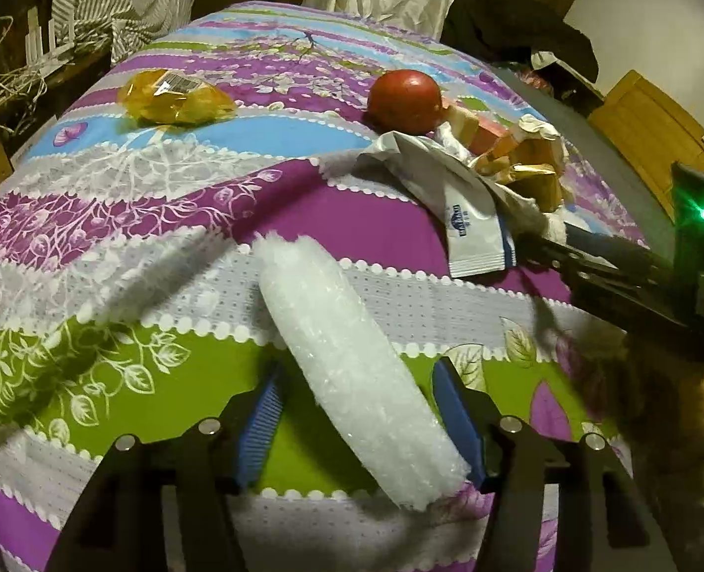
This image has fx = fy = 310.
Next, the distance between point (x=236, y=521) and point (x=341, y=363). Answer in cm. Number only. 7.4
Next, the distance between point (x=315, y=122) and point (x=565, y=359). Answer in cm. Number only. 27.0
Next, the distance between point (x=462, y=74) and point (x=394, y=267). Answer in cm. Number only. 68.6
